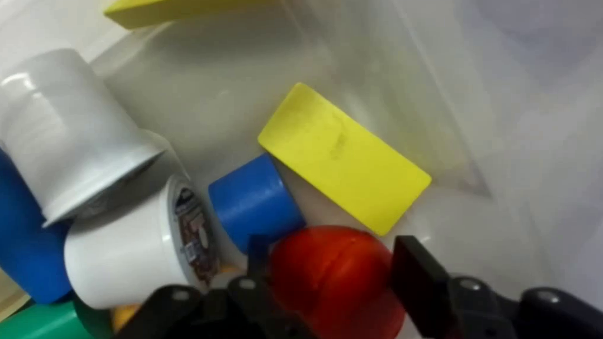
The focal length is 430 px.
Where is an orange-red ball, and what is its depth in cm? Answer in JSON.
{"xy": [336, 297], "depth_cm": 15.7}
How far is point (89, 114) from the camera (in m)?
0.137
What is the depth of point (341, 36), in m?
0.171
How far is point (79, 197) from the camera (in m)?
0.132
